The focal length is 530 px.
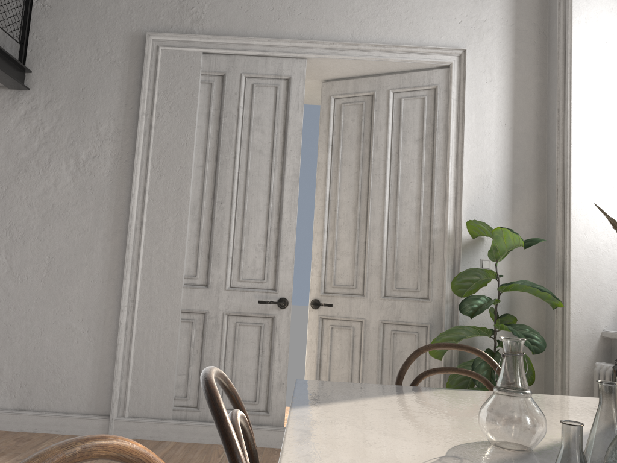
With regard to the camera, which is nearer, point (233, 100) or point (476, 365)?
point (476, 365)

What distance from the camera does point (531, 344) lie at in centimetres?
313

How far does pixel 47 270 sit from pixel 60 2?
6.68 ft

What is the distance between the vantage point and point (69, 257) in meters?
3.85

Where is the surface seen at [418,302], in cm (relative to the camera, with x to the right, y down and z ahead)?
(80, 48, 387)

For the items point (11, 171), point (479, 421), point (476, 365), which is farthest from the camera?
point (11, 171)

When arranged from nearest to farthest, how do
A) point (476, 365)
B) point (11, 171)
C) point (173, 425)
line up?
1. point (476, 365)
2. point (173, 425)
3. point (11, 171)

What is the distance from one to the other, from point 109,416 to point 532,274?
10.3ft

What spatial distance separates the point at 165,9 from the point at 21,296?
2368mm

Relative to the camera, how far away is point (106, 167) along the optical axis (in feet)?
12.9

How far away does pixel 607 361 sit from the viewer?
3.38 m

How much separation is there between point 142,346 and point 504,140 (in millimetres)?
3006

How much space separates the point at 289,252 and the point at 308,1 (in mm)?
1909

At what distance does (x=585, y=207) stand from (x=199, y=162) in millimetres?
2686

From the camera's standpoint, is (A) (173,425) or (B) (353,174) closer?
(A) (173,425)

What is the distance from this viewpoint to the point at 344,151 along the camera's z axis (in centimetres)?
427

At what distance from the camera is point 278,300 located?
382cm

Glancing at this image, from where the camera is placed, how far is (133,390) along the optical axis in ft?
12.3

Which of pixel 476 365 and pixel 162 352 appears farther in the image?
pixel 162 352

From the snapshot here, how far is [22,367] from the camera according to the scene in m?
3.77

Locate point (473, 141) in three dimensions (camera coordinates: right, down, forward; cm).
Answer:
(121, -69, 391)

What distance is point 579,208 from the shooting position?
348cm

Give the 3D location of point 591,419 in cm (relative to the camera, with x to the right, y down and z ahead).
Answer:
(75, 48, 142)
